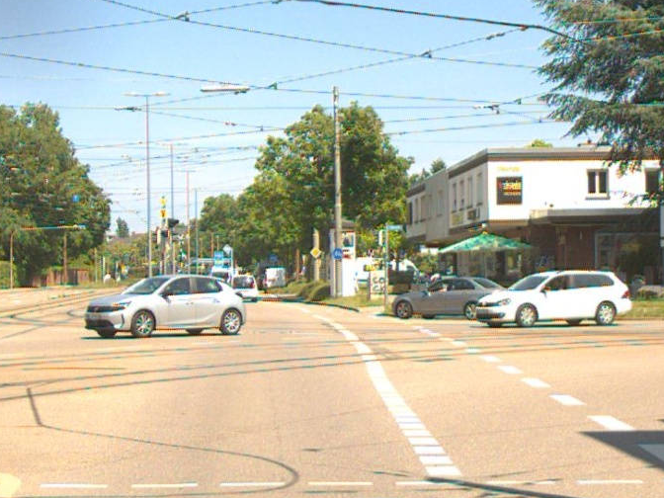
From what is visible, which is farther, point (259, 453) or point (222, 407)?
point (222, 407)

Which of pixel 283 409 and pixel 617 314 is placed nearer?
pixel 283 409

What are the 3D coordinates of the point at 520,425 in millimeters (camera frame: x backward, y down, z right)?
(-15967, 1683, 1884)

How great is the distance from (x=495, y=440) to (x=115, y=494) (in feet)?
14.6

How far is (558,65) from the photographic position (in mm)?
66465

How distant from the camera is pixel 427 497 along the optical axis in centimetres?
1103

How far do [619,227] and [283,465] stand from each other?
56846 millimetres

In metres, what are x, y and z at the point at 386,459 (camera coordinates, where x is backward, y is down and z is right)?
(-13.17, 1.67, 0.45)

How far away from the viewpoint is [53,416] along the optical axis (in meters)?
17.1

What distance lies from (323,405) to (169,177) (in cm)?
4758

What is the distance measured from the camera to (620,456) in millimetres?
13307

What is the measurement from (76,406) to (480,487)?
8.03 metres

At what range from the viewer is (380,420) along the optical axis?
54.5 feet

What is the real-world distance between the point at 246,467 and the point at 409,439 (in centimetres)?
242

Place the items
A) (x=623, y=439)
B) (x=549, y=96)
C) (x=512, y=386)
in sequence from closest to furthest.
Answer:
(x=623, y=439) < (x=512, y=386) < (x=549, y=96)

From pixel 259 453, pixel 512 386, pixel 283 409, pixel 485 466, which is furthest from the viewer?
pixel 512 386

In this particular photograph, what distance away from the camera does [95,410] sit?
1783 centimetres

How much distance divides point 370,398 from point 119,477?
7646 mm

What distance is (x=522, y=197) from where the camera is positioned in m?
77.1

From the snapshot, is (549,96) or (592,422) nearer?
(592,422)

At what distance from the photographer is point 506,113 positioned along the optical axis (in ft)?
133

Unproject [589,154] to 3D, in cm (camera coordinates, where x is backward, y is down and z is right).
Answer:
(-7744, -432, 1243)

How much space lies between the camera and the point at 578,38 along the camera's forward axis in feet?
216
